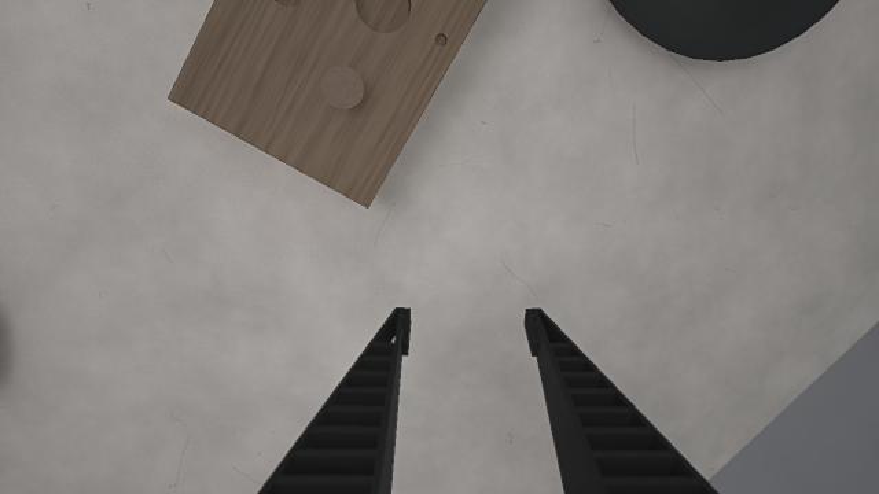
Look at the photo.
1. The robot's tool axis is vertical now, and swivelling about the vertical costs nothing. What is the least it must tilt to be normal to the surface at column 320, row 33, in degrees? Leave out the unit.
0
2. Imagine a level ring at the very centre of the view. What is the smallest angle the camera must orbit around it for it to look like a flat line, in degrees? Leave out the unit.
71
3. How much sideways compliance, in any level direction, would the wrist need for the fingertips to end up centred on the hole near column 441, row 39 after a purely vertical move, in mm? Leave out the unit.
100
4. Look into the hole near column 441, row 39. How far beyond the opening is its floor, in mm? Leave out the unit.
3
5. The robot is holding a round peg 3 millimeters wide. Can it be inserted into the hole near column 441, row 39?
yep
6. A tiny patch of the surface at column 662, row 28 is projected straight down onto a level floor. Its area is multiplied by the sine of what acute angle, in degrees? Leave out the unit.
73
